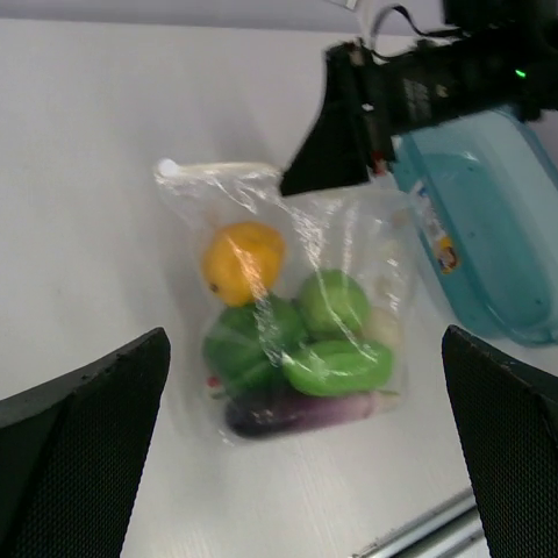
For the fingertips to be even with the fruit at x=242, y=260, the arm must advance 163 mm.
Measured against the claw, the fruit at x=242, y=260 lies left.
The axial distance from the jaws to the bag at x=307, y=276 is 213 mm.
